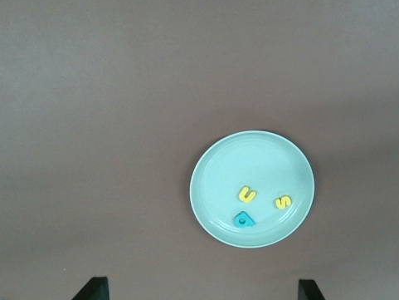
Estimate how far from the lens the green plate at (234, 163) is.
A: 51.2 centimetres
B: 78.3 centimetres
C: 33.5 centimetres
A

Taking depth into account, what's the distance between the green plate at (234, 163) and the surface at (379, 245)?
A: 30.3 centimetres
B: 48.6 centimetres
A

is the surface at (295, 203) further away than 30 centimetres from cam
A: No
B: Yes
B

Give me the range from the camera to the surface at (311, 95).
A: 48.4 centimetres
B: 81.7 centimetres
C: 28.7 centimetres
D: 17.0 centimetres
A

